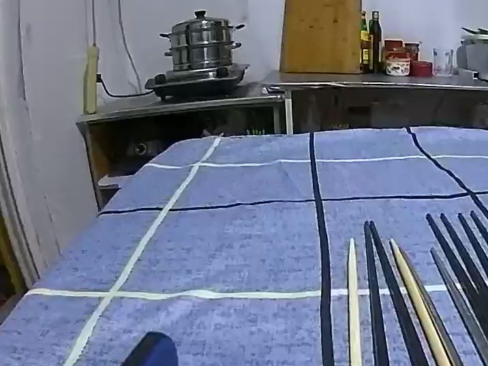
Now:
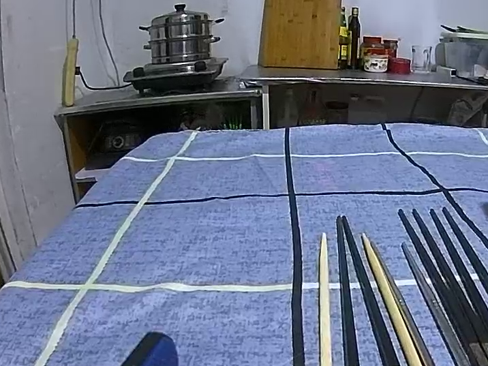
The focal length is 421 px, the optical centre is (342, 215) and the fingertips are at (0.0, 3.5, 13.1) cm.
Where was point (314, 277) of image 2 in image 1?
[343, 284]
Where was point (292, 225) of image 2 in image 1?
[319, 231]
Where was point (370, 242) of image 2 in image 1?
[399, 247]
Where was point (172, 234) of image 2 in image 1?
[197, 242]
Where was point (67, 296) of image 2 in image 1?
[91, 304]
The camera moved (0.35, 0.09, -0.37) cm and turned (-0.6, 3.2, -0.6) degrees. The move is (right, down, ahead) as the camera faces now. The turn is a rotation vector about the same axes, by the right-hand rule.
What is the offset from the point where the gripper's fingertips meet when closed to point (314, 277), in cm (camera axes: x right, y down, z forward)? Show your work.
Same point in image 1: (343, 284)
Lens distortion: small
With the camera's turn undone = (343, 284) rotated by (0.6, -3.2, 0.6) degrees = (319, 279)
Disparity in x = 319 - 314 = 5 px, too small to triangulate
Depth by eye ≈ 30.2 cm
Right of the camera = (x - centre x) · depth / focal length = (314 - 342) · 30.2 / 421 = -2.0 cm
Down from the camera = (y - centre y) · depth / focal length = (277 - 215) · 30.2 / 421 = 4.4 cm
Offset = (right, down, depth) - fingertips = (-2.0, 4.4, 30.2) - (0.0, 3.5, 13.1) = (-2.0, 0.9, 17.1) cm
Between the fingers? no
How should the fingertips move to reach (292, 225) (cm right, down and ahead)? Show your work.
Same point in image 1: (319, 231)
Lens distortion: small
With the camera's turn undone = (319, 231) rotated by (0.6, -3.2, 0.6) degrees = (295, 226)
Disparity in x = 295 - 292 = 3 px, too small to triangulate
Depth by eye ≈ 37.5 cm
Right of the camera = (x - centre x) · depth / focal length = (292 - 342) · 37.5 / 421 = -4.5 cm
Down from the camera = (y - centre y) · depth / focal length = (225 - 215) · 37.5 / 421 = 0.9 cm
Offset = (right, down, depth) - fingertips = (-4.5, 0.9, 37.5) - (0.0, 3.5, 13.1) = (-4.5, -2.6, 24.4) cm
Between the fingers? no
